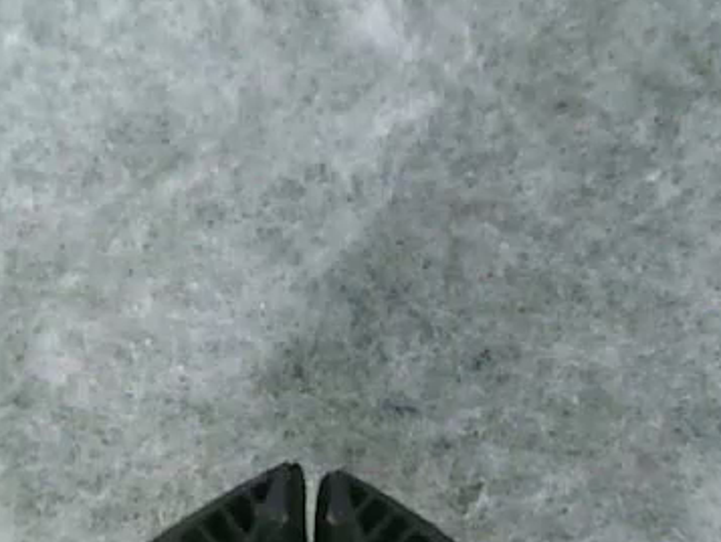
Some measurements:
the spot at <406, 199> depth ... 14.6 cm
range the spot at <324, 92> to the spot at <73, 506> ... 7.7 cm
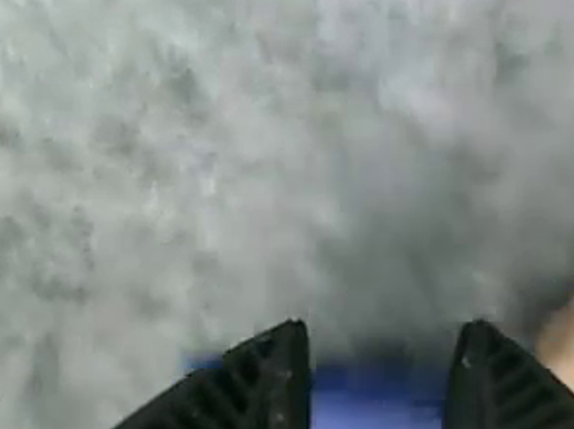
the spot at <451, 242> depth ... 13.3 cm
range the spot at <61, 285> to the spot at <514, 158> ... 7.3 cm
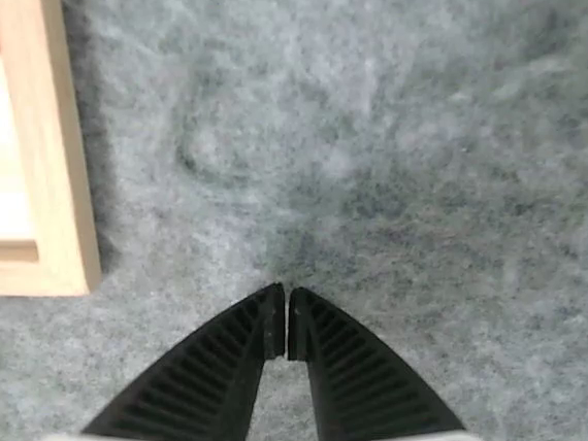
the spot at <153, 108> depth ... 11.2 cm
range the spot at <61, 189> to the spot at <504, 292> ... 11.5 cm
